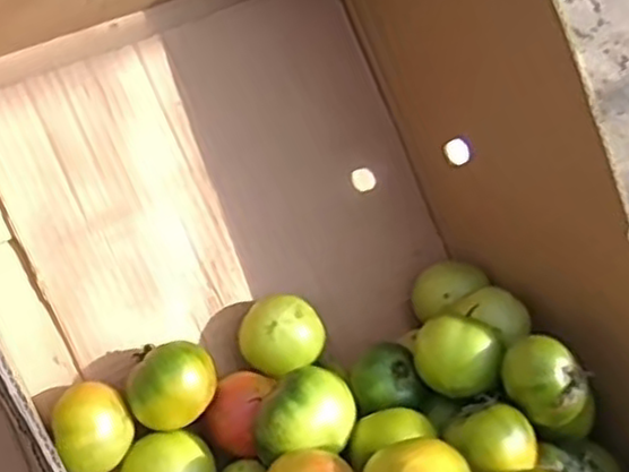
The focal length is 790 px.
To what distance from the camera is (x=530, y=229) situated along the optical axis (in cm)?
54.3

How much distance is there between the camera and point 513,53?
491 mm

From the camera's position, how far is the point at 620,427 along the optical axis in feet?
1.716

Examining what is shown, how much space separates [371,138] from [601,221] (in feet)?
0.678

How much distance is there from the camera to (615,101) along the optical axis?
0.990m

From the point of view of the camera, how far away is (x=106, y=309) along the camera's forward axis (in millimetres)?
532

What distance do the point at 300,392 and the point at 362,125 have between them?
23.8 cm

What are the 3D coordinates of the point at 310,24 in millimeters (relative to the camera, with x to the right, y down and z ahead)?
(-4, -163, 620)

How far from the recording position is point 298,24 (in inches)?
24.39

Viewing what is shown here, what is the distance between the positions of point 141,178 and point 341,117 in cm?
16.5

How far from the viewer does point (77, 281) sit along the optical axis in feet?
1.727

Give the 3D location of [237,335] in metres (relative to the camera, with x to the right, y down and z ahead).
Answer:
(-0.055, 0.071, 0.561)

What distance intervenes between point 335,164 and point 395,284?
0.105m

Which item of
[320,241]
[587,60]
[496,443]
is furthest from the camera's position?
[587,60]

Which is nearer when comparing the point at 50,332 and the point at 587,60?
the point at 50,332

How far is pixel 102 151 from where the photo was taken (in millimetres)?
544

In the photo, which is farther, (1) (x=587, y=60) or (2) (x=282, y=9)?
(1) (x=587, y=60)

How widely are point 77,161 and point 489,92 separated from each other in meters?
0.278

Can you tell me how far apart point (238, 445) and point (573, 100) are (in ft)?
0.972

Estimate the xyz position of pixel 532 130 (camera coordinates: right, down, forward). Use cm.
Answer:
(13.2, -6.4, 50.0)

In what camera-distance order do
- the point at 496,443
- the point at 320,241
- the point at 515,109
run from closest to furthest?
the point at 496,443 < the point at 515,109 < the point at 320,241

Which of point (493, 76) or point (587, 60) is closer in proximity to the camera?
point (493, 76)

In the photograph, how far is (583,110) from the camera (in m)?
0.455
